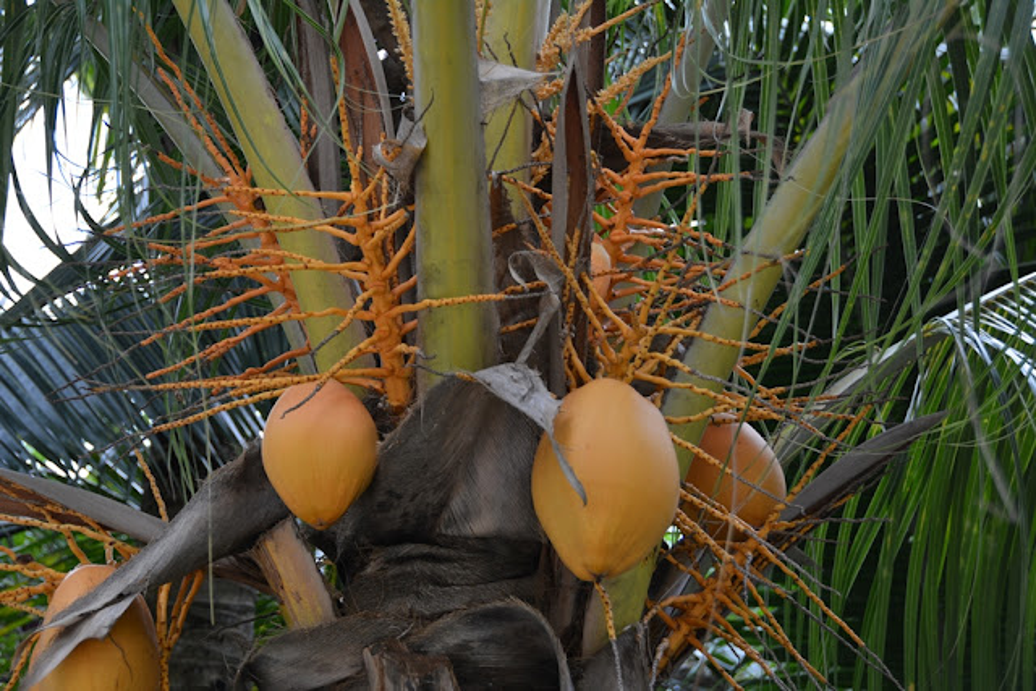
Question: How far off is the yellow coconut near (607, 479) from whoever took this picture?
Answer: roughly 196 centimetres

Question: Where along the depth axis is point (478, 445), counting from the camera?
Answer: roughly 224 centimetres

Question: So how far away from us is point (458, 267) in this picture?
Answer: roughly 214 centimetres

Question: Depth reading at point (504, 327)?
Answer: roughly 227 centimetres

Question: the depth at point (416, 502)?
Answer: roughly 225 centimetres

